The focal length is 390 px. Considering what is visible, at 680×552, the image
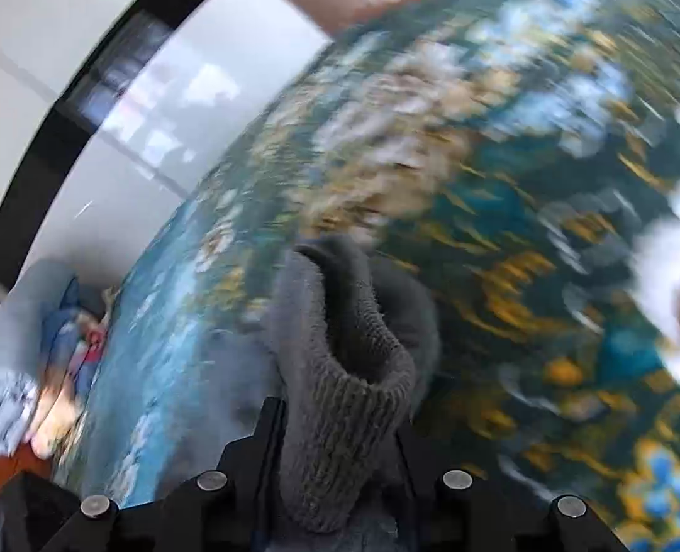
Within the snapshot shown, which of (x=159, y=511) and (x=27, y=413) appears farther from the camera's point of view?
(x=27, y=413)

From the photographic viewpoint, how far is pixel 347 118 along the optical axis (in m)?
0.59

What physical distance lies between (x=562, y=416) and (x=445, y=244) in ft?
0.49

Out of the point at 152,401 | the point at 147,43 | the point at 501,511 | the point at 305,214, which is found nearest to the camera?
the point at 501,511

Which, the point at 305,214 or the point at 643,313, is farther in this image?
the point at 305,214

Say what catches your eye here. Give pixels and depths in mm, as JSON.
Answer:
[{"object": "black strip", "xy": [60, 145], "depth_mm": 1420}, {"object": "blanket", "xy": [582, 229], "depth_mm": 186}]

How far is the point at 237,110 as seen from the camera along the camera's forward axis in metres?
1.65

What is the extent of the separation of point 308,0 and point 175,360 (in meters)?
3.27

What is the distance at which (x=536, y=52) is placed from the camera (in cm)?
31.3

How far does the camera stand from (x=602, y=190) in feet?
0.61

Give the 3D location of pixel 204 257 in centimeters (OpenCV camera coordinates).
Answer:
(-26.9, -4.0, 74.0)

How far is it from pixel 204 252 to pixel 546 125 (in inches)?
26.78

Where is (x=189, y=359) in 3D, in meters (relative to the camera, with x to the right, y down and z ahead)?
(-0.217, 0.119, 0.517)

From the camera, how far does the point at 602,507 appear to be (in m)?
0.11

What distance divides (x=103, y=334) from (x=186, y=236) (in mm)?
641

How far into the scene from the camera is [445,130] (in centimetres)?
35.5

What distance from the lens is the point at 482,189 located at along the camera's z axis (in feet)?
0.88

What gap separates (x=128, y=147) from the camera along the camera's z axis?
5.081 ft
